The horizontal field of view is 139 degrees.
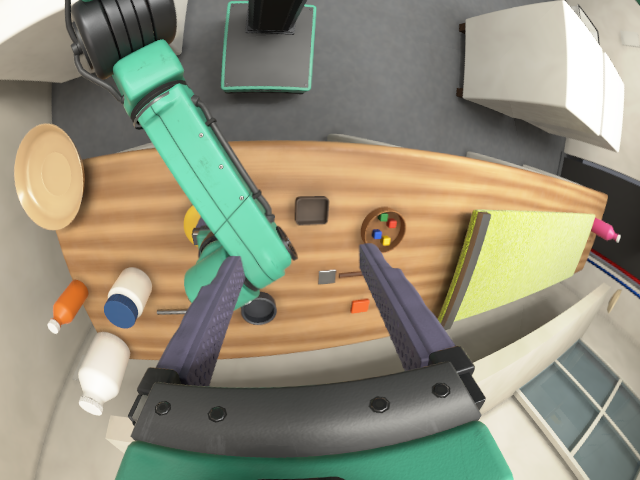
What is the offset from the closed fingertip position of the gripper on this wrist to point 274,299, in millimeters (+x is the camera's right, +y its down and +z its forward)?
(-115, 153, 552)

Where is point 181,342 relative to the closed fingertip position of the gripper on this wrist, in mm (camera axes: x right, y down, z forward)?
(-40, 25, -83)

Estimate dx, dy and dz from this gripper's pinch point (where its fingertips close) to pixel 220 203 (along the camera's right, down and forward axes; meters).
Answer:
(-0.076, -0.046, 0.055)

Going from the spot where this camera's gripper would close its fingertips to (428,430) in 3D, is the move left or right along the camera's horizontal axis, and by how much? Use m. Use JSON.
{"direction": "right", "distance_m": 0.035}

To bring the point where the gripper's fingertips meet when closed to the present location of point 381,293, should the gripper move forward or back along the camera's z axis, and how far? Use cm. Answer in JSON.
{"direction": "back", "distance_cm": 4.9}

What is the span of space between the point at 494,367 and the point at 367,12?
1.825 meters

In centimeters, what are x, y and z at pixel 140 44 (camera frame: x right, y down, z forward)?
(-15.2, -16.6, 14.2)

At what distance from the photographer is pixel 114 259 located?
1.790ft

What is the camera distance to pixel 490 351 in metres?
1.396

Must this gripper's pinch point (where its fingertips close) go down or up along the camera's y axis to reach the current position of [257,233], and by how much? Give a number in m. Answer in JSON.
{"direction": "up", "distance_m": 0.020}

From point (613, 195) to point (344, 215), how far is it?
296.9 cm

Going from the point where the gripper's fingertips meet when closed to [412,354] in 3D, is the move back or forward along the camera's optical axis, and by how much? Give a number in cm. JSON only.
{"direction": "back", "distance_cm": 8.8}

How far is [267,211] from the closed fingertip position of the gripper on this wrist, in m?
0.096

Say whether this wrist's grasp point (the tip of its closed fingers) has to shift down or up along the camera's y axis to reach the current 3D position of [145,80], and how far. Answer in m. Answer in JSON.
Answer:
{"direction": "up", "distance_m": 0.145}

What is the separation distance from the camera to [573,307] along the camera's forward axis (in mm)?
977

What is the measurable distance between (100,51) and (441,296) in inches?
42.37

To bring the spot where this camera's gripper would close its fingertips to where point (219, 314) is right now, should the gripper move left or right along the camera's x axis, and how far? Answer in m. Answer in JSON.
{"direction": "left", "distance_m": 0.034}

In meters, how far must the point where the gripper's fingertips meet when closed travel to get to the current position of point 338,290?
0.613

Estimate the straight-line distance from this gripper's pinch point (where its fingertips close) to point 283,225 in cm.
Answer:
47.3

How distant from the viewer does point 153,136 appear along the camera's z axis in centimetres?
18.6
